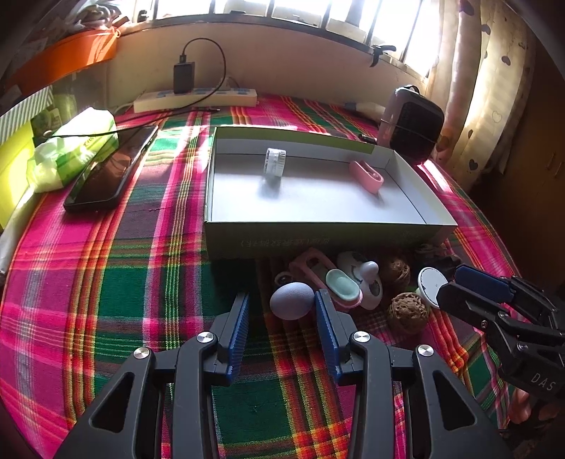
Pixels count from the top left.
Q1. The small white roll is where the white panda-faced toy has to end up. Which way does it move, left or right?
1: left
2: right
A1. 1

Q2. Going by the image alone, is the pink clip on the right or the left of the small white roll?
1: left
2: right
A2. 2

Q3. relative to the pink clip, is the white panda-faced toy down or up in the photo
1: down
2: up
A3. 1

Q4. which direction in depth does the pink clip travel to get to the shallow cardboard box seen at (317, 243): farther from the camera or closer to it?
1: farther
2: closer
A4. 2

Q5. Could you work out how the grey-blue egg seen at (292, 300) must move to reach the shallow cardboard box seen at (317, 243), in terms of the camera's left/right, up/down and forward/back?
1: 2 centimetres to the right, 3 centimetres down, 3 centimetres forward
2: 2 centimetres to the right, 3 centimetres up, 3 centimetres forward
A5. 2

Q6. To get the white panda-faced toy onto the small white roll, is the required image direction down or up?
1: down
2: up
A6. 2

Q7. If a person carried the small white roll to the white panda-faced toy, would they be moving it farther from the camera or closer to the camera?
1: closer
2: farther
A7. 1

